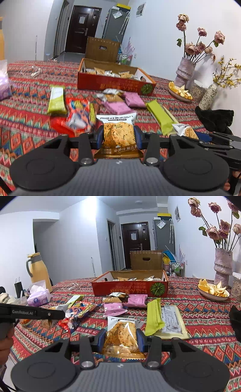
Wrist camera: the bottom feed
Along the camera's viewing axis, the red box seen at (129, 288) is 0.44 meters out.
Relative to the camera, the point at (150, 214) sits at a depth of 3.30 meters.
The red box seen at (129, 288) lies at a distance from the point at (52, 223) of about 4.06 meters.
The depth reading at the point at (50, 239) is 2.76 meters.
